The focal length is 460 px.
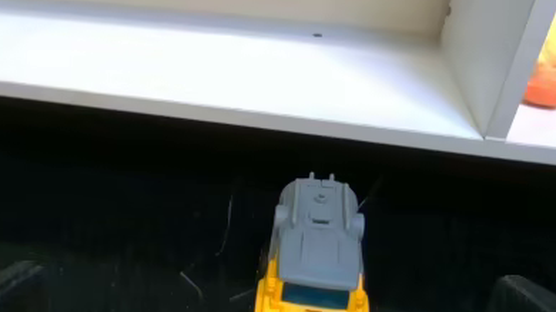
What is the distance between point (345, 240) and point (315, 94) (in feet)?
0.399

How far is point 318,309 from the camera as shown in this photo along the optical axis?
0.731 feet

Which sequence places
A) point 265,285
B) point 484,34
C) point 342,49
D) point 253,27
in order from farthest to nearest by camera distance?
1. point 253,27
2. point 342,49
3. point 484,34
4. point 265,285

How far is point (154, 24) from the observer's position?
16.83 inches

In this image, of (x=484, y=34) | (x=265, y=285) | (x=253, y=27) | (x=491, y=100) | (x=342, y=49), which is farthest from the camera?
(x=253, y=27)

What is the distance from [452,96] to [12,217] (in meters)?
0.333

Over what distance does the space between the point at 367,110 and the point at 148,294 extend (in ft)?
0.599

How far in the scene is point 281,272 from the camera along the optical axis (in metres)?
0.220

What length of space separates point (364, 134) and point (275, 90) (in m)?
0.070

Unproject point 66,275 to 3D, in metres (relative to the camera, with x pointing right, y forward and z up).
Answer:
(-0.136, 0.287, -0.077)

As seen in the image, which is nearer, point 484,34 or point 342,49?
point 484,34

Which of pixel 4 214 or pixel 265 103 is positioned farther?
pixel 4 214

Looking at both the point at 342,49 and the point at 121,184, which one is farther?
the point at 342,49

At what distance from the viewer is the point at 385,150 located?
43.7cm

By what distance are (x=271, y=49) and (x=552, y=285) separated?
10.55 inches

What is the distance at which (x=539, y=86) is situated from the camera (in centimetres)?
33.0

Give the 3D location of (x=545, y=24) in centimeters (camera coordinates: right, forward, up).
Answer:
(14.2, 25.5, 7.0)

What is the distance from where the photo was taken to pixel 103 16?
0.440 metres

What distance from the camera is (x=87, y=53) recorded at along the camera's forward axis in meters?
0.360

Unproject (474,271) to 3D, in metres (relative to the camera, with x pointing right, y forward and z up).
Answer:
(0.131, 0.320, -0.078)

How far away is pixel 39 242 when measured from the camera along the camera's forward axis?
1.013ft

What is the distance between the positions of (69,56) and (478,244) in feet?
1.116

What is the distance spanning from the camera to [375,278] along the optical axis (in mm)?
307
